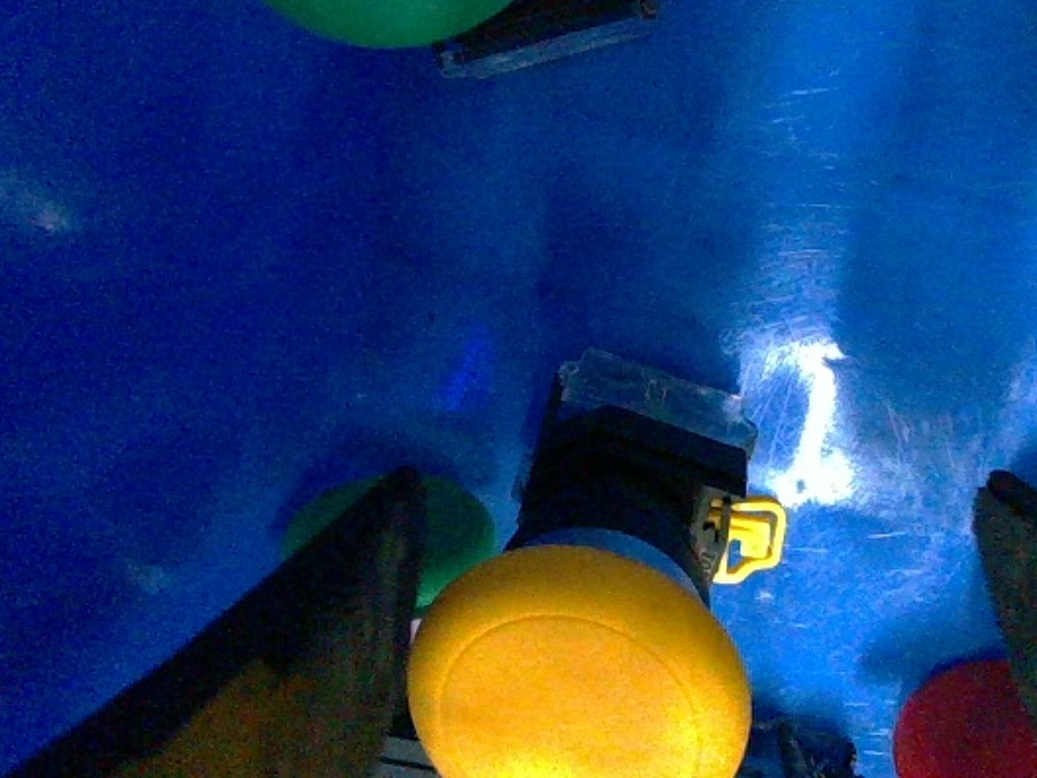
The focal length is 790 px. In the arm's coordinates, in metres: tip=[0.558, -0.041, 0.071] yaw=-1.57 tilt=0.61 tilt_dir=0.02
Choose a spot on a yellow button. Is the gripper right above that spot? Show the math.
Yellow button: pixel (580, 668)
Spot straight below the gripper: (680, 470)
Error right in the image ~ -0.012 m
Error up in the image ~ -0.016 m
Image right, in the arm's axes = (cos(yaw), sin(yaw)) = (cos(-1.57), sin(-1.57)) = (0.001, -1.000)
Image up, in the arm's axes = (-sin(yaw), cos(yaw)) = (1.000, 0.001)
Move = error right * image right + error up * image up = -0.012 * (0.001, -1.000) + (-0.016) * (1.000, 0.001) = (-0.016, 0.012) m
New position = tip + move = (0.558, -0.041) + (-0.016, 0.012) = (0.542, -0.029) m
Distance to move = sqrt((-0.016)**2 + 0.012**2) = 0.02000 m
Lined up (within 0.02 m)? 0.02000 >= 0.02, so no
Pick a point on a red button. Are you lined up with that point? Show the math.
Red button: pixel (965, 729)
Spot straight below the gripper: (680, 470)
Error right in the image ~ 0.057 m
Error up in the image ~ -0.049 m
Image right, in the arm's axes = (cos(yaw), sin(yaw)) = (cos(-1.57), sin(-1.57)) = (0.001, -1.000)
Image up, in the arm's axes = (-sin(yaw), cos(yaw)) = (1.000, 0.001)
Move = error right * image right + error up * image up = 0.057 * (0.001, -1.000) + (-0.049) * (1.000, 0.001) = (-0.049, -0.057) m
New position = tip + move = (0.558, -0.041) + (-0.049, -0.057) = (0.509, -0.098) m
Distance to move = sqrt((-0.049)**2 + (-0.057)**2) = 0.075 m
Lined up (within 0.02 m)? 0.075 >= 0.02, so no
